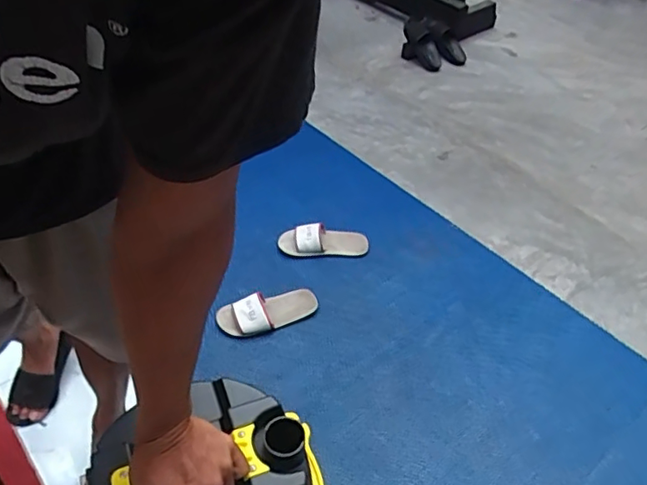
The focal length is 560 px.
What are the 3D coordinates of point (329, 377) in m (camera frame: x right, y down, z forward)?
(0.015, 0.321, 1.325)

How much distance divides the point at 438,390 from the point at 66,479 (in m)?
0.84

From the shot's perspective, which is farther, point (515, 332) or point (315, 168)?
point (315, 168)

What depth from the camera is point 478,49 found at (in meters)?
2.36

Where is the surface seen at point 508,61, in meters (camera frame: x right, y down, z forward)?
(0.755, -0.742, 2.291)

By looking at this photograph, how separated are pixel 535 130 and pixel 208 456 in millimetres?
1788

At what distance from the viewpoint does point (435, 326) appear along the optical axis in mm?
1471

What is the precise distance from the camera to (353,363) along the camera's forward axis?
1369 mm

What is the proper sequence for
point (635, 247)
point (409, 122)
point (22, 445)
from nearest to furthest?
point (22, 445) < point (635, 247) < point (409, 122)

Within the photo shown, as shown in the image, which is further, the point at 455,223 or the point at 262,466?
the point at 455,223

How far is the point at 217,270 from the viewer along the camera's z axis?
458 mm

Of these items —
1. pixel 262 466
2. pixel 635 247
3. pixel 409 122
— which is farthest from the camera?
pixel 409 122

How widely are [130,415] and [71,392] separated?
70.2 cm

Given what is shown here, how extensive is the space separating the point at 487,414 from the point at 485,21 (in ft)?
5.77

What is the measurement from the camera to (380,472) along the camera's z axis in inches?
46.80

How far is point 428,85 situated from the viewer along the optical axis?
7.063 ft

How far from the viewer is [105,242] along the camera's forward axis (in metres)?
0.69

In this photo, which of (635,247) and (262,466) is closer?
(262,466)

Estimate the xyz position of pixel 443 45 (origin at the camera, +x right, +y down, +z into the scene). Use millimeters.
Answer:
(486, -796, 2260)

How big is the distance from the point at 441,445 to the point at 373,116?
3.892 ft

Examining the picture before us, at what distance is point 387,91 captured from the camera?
2142 mm

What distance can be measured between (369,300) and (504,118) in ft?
3.19

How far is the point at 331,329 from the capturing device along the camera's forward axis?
4.682 ft
